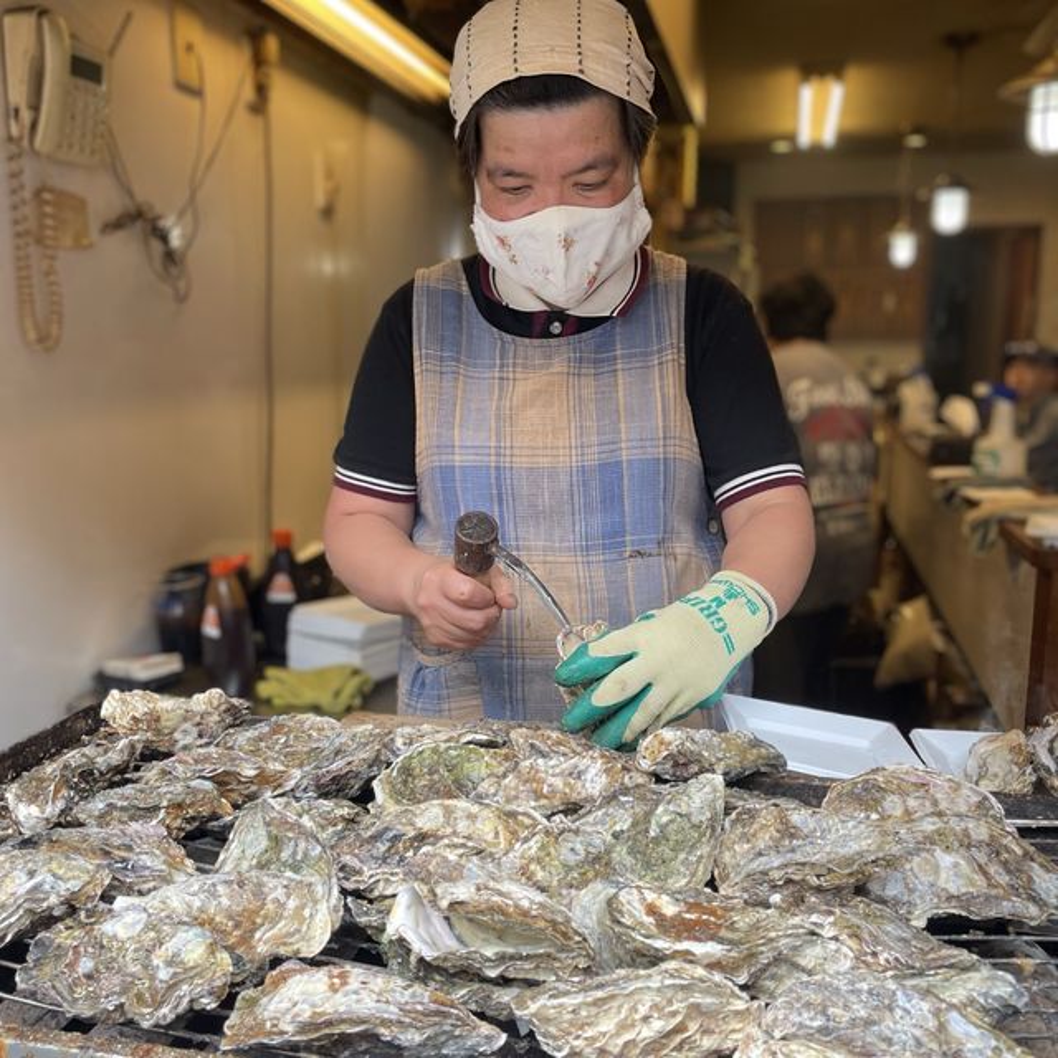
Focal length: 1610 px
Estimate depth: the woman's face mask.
~1.32 m
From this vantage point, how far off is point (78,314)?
~1.94 m
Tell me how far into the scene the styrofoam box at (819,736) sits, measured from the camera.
~1.30 m
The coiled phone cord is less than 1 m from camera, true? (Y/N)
N
